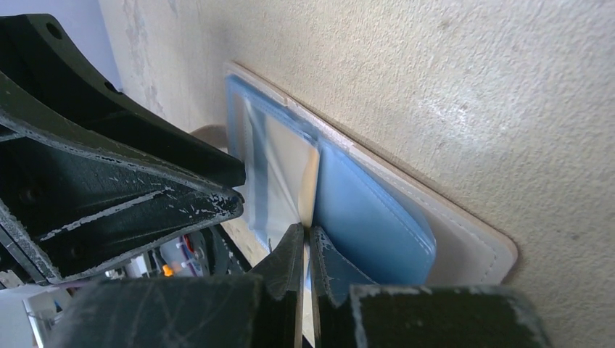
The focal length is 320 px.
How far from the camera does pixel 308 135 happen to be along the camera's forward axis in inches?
5.15

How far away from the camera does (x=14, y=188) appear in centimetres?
11.5

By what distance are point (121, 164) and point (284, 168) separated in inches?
2.74

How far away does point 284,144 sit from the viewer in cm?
14.9

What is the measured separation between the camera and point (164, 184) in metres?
0.135

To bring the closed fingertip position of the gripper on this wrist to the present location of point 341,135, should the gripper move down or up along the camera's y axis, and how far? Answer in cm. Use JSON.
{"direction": "up", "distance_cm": 4.2}

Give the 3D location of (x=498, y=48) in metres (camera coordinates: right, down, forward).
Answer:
(0.040, -0.028, 0.068)

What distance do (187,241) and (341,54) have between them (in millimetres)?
328

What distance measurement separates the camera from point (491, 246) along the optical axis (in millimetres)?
84

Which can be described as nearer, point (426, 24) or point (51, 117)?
point (426, 24)

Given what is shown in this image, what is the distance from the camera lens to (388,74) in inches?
3.67

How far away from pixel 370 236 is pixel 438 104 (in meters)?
0.055

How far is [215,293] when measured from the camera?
0.032 m

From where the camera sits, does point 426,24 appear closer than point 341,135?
Yes

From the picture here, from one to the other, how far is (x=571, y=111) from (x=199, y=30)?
0.196 m

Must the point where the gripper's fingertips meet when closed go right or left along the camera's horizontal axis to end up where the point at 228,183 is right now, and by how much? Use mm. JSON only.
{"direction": "left", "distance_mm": 47}

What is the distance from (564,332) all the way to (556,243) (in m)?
0.024

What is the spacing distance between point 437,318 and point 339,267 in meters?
0.060

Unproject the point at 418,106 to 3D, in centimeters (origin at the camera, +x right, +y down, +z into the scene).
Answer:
(3.0, -2.0, 8.9)

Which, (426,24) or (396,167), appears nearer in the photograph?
(426,24)

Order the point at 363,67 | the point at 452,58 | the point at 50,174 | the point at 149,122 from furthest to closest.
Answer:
the point at 149,122 → the point at 50,174 → the point at 363,67 → the point at 452,58

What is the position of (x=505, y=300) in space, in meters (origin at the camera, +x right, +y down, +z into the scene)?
(0.019, 0.012, 0.032)

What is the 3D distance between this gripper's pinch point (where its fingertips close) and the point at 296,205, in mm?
17

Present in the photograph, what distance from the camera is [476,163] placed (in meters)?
0.080

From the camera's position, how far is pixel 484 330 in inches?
1.17

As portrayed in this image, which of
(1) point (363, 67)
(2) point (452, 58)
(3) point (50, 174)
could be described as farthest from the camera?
(3) point (50, 174)

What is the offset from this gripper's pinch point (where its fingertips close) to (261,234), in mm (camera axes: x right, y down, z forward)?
(-32, 10, 57)
